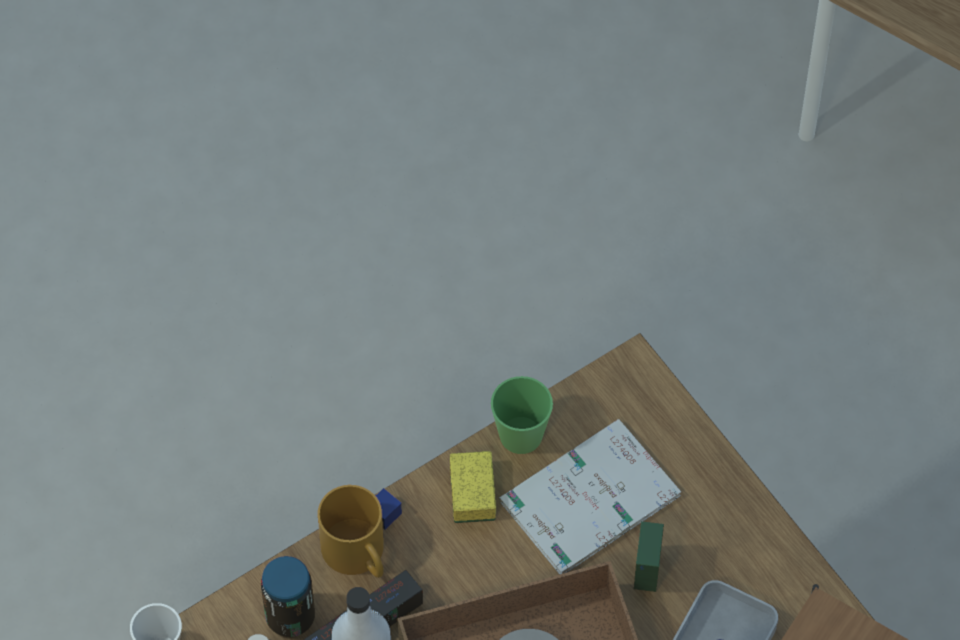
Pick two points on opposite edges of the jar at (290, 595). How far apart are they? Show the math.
Physical span ≈ 6.5 cm
Edges: (263, 599), (312, 593)
Span in the image = sqrt((312 - 263)^2 + (599 - 593)^2) = 49 px
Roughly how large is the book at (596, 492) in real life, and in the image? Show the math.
Physical span ≈ 21.0 cm
Edges: (530, 537), (650, 456)
Span in the image = sqrt((650 - 530)^2 + (537 - 456)^2) = 145 px
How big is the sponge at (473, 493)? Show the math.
Physical span ≈ 9.7 cm
Edges: (470, 452), (475, 521)
Span in the image = sqrt((475 - 470)^2 + (521 - 452)^2) = 69 px
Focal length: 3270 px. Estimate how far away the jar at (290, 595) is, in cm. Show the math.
Depth = focal length * physical span / span in the image = 3270 * 6.5 / 49 = 433.8 cm
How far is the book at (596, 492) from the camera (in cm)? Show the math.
Depth = focal length * physical span / span in the image = 3270 * 21.0 / 145 = 473.6 cm
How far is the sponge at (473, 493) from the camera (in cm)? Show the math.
Depth = focal length * physical span / span in the image = 3270 * 9.7 / 69 = 459.7 cm
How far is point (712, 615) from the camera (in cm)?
448.0
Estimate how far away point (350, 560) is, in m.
4.474
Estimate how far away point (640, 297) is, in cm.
555.7
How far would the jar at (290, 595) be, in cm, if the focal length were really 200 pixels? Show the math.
Depth = focal length * physical span / span in the image = 200 * 6.5 / 49 = 26.5 cm
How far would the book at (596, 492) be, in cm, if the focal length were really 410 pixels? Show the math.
Depth = focal length * physical span / span in the image = 410 * 21.0 / 145 = 59.4 cm
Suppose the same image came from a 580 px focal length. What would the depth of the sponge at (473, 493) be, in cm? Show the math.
Depth = focal length * physical span / span in the image = 580 * 9.7 / 69 = 81.5 cm
